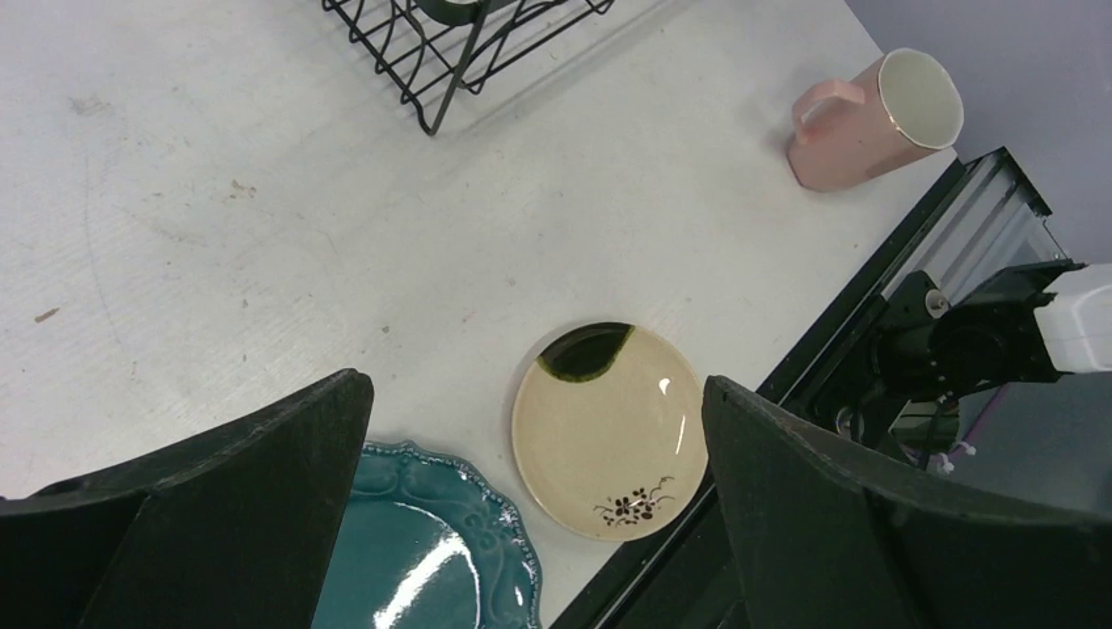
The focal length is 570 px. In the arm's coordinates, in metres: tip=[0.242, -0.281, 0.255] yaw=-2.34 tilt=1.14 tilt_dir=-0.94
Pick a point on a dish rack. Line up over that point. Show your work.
Dish rack: pixel (411, 32)
Going straight down, the gripper lands at: (422, 423)
Offset right in the picture ≈ -0.027 m
Offset up in the picture ≈ 0.281 m
Picture right, in the arm's axes = (cos(yaw), sin(yaw)) = (cos(-2.34), sin(-2.34)) = (-0.696, -0.718)
Picture up, in the arm's axes = (-sin(yaw), cos(yaw)) = (0.718, -0.696)
Move = offset right · picture right + offset up · picture up = -0.027 · (-0.696, -0.718) + 0.281 · (0.718, -0.696) = (0.221, -0.176) m
Target = tip + move = (0.242, -0.281) + (0.221, -0.176) = (0.463, -0.457) m
Length of the move = √(0.221² + (-0.176)²) = 0.283 m
Already lined up (within 0.02 m)? 0.283 ≥ 0.02, so no
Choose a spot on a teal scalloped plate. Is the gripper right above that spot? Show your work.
Teal scalloped plate: pixel (434, 566)
Going straight down, the gripper lands at: (422, 423)
Offset right in the picture ≈ 0.011 m
Offset up in the picture ≈ -0.089 m
Picture right, in the arm's axes = (cos(yaw), sin(yaw)) = (cos(-2.34), sin(-2.34)) = (-0.696, -0.718)
Picture up, in the arm's axes = (-sin(yaw), cos(yaw)) = (0.718, -0.696)
Move = offset right · picture right + offset up · picture up = 0.011 · (-0.696, -0.718) + (-0.089) · (0.718, -0.696) = (-0.072, 0.054) m
Target = tip + move = (0.242, -0.281) + (-0.072, 0.054) = (0.170, -0.227) m
Length of the move = √((-0.072)² + 0.054²) = 0.090 m
Lined up (within 0.02 m)? 0.090 ≥ 0.02, so no
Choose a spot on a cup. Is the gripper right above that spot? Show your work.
Cup: pixel (877, 121)
Going straight down, the gripper lands at: (422, 423)
Offset right in the picture ≈ 0.301 m
Offset up in the picture ≈ 0.219 m
Picture right, in the arm's axes = (cos(yaw), sin(yaw)) = (cos(-2.34), sin(-2.34)) = (-0.696, -0.718)
Picture up, in the arm's axes = (-sin(yaw), cos(yaw)) = (0.718, -0.696)
Move = offset right · picture right + offset up · picture up = 0.301 · (-0.696, -0.718) + 0.219 · (0.718, -0.696) = (-0.052, -0.369) m
Target = tip + move = (0.242, -0.281) + (-0.052, -0.369) = (0.190, -0.650) m
Length of the move = √((-0.052)² + (-0.369)²) = 0.373 m
Lined up (within 0.02 m)? 0.373 ≥ 0.02, so no
